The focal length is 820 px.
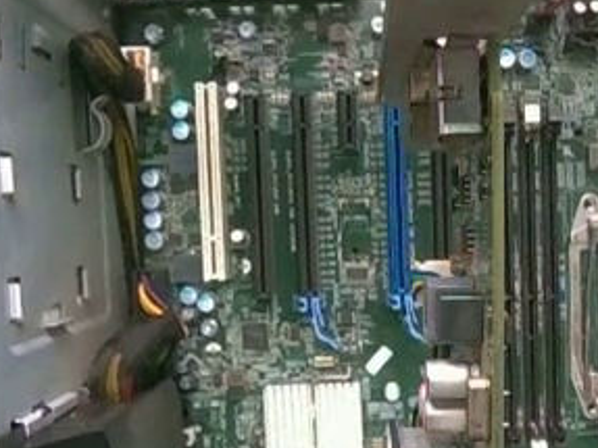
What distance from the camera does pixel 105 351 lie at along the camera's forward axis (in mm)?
313

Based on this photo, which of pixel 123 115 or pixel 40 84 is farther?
pixel 123 115

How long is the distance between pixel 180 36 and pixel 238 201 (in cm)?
7.7

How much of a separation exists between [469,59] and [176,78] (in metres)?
0.270

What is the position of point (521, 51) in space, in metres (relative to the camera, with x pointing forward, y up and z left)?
(0.364, 0.077, -0.100)

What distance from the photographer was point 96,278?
0.341 metres

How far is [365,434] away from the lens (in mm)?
369

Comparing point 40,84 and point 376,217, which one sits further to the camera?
point 376,217

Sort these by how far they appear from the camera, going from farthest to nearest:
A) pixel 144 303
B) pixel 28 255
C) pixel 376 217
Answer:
pixel 376 217, pixel 144 303, pixel 28 255

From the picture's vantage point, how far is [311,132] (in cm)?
37.0

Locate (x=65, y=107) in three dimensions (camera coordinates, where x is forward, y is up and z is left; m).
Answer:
(0.316, 0.042, 0.085)

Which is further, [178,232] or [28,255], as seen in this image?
[178,232]

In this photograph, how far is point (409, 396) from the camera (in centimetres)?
36.7

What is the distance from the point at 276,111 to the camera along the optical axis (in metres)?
0.374

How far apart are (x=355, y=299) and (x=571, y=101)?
13.2 cm

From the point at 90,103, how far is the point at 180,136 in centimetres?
4.3

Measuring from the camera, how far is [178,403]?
0.350m

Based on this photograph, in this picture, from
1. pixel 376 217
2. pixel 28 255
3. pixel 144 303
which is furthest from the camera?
pixel 376 217

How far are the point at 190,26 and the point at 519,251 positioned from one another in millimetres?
178

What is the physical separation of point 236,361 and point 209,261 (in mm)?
49

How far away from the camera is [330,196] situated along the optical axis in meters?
0.372

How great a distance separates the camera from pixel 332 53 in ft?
1.223

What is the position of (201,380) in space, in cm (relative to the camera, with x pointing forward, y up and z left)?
(37.6, -7.1, 4.4)
